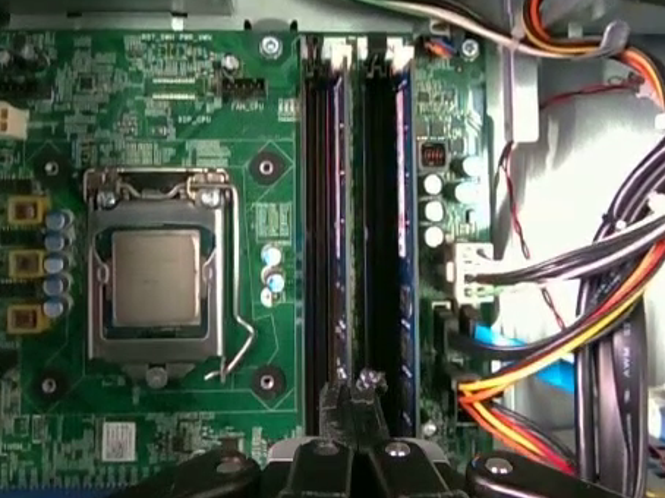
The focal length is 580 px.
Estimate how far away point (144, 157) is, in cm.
20.6
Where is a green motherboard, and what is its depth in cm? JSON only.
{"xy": [47, 177], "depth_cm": 20.3}
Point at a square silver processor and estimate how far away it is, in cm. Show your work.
Position in the image: (155, 262)
Opposite edges: (155, 230), (155, 327)
Apparent size = 327 - 230 = 97 px
Real size: about 3.3 cm
Depth = focal length * real size / apparent size = 580 * 3.3 / 97 = 19.7 cm
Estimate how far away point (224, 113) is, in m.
0.208
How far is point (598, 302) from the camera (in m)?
0.162
